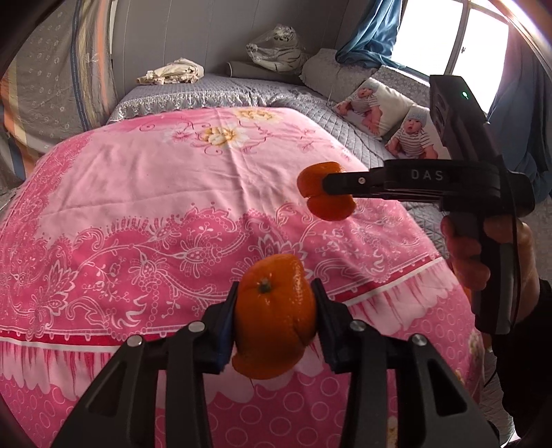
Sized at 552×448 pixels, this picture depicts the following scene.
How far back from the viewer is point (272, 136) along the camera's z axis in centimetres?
35.1

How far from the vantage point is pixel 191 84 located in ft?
3.522

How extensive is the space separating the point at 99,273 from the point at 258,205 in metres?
0.184

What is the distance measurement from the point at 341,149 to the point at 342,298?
302 mm

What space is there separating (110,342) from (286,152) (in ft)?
1.078

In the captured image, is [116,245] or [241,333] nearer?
[241,333]

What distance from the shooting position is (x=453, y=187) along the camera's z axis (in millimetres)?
92

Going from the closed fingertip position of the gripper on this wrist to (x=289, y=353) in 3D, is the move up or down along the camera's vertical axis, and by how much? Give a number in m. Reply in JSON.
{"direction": "down", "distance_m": 0.021}

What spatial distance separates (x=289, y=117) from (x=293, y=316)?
1.540 feet

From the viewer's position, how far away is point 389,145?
0.907 metres

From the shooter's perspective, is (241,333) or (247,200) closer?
(241,333)

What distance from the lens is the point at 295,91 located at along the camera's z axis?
4.231 ft

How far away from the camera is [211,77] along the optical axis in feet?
4.377

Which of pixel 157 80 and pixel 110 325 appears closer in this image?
pixel 110 325

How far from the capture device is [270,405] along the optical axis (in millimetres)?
107

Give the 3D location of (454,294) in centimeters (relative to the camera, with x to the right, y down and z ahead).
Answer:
(22.4, 7.6, 18.9)

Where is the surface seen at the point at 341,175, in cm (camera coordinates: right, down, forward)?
(5.4, -4.9, 16.8)

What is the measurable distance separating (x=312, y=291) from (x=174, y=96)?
125.3 cm

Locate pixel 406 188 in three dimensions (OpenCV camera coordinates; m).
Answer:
(0.080, -0.028, 0.111)

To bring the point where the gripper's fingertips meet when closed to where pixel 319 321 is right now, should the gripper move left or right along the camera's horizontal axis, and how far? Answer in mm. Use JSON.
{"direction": "right", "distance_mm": 21}

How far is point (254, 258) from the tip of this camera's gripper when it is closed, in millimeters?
63

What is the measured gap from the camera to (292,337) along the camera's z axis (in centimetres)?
8.8

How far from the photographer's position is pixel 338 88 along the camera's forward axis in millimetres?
1324

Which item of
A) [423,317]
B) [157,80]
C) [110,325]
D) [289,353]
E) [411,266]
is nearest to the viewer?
[289,353]

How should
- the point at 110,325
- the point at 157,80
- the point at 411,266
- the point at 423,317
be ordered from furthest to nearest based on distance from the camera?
the point at 157,80
the point at 411,266
the point at 423,317
the point at 110,325

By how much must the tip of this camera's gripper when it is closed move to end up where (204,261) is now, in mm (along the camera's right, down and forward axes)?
(-62, -12, 46)

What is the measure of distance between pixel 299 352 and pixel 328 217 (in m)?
0.132
